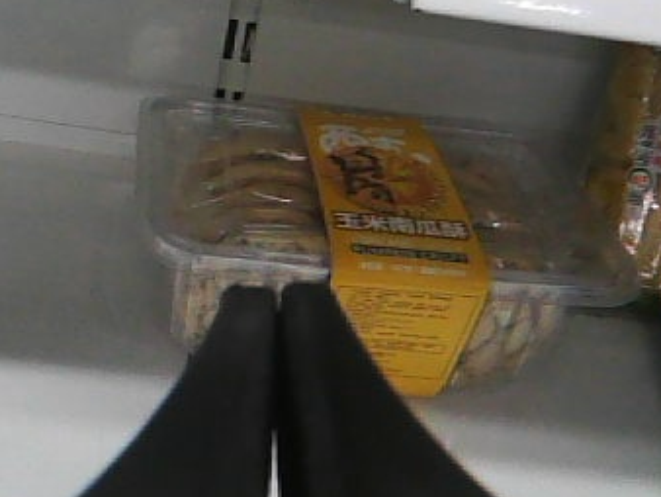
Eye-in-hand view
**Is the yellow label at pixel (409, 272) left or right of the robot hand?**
That's right.

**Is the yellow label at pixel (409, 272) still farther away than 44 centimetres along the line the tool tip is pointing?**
no

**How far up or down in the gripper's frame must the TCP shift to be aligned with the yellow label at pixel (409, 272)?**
Move the gripper 14.7 centimetres down.

